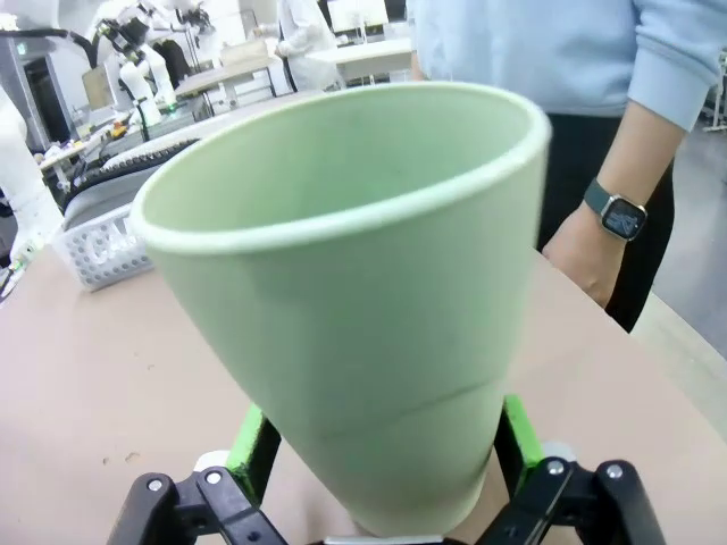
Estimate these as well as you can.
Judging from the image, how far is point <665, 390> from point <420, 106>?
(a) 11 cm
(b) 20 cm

b

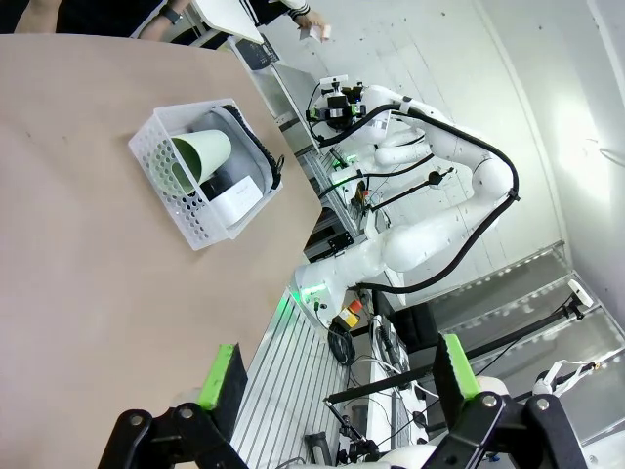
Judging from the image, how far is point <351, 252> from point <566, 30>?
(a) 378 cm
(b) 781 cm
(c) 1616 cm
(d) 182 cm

d

